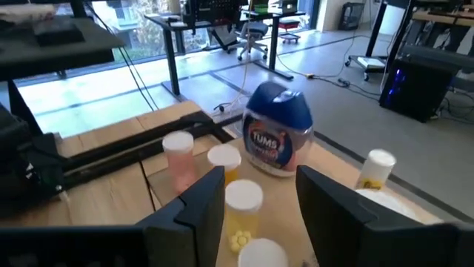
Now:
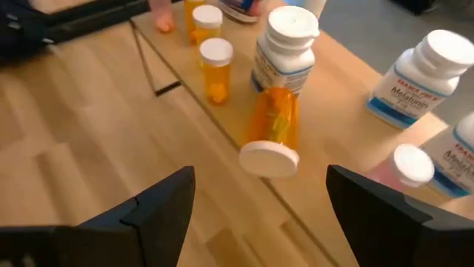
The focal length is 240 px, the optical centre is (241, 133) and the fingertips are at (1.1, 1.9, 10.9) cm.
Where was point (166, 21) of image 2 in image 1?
[186, 183]
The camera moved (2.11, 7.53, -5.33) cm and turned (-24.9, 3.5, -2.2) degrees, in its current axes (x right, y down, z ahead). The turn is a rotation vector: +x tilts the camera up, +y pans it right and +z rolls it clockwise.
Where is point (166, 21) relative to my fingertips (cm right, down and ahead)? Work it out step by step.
In image 1: (186, 183)
Lens distortion: small
Without the rotation = (186, 183) rotated by (24.9, -3.5, 2.2) degrees = (170, 74)
Parallax in y = 74 - 21 = 53 px
Pixels from centre = 74 - 133 = -59 px
Depth = (focal length · move down - pixels from centre · move ahead) / parallax = (240 · 7.53 - (-59) · (-5.33)) / 53 = (1807.2 - 314.47) / 53 = 1492.73 / 53 = 28.2 cm
Right of the camera ≈ -9.0 cm
Down from the camera ≈ -13.3 cm
From the fingertips = (right, down, depth) - fingertips = (-9.0, -13.3, 28.2) - (1.1, 1.9, 10.9) = (-10.1, -15.2, 17.3) cm
If I closed now, would that point be between the fingertips? no
